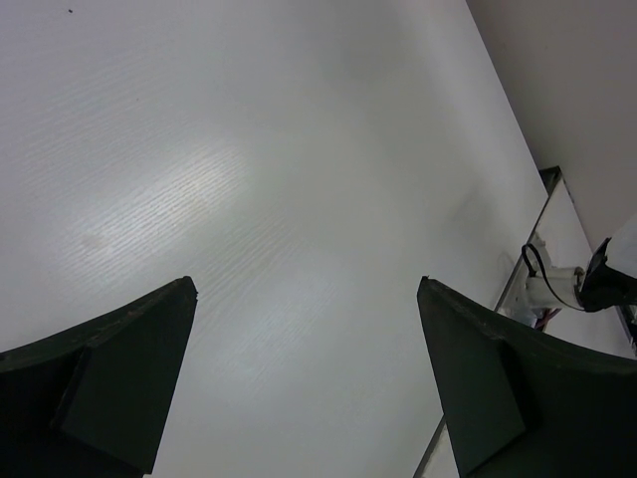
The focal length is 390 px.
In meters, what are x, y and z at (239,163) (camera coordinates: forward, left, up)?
(0.350, 0.074, 0.068)

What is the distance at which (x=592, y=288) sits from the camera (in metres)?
0.557

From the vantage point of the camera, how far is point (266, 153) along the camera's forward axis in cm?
36.9

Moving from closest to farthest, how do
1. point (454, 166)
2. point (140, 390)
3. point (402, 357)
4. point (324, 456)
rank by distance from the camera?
point (140, 390), point (324, 456), point (402, 357), point (454, 166)

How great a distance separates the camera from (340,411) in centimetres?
38.4

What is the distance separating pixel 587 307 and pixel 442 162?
0.307 meters

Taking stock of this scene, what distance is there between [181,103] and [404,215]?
28.6cm

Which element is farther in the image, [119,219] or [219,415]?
[219,415]

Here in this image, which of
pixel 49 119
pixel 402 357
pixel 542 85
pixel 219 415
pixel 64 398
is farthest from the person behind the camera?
pixel 542 85

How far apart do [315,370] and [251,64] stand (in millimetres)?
300

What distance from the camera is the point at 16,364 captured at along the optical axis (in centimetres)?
7.0

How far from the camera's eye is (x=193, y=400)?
29.7 centimetres

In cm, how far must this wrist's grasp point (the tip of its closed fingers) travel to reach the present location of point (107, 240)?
19.3

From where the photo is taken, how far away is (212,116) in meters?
0.340

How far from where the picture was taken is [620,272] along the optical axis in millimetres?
526

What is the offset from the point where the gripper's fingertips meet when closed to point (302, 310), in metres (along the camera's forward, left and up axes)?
(0.222, 0.012, -0.049)

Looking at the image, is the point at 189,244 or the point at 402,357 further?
the point at 402,357

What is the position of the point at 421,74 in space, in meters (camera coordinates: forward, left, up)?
(0.556, -0.142, 0.237)

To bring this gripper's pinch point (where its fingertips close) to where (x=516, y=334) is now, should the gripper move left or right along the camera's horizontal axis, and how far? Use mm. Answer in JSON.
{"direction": "right", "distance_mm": 51}

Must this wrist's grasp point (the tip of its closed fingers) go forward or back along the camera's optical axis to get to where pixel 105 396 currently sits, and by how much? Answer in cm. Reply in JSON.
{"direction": "back", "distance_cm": 6.0}

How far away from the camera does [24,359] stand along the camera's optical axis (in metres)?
0.074

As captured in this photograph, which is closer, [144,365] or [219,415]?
[144,365]

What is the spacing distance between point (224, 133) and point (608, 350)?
959 mm

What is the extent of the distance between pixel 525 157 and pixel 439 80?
278 mm

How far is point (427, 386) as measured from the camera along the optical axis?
1.541 feet

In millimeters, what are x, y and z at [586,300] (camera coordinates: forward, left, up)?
(568, -389, -89)

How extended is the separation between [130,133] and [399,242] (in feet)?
1.020
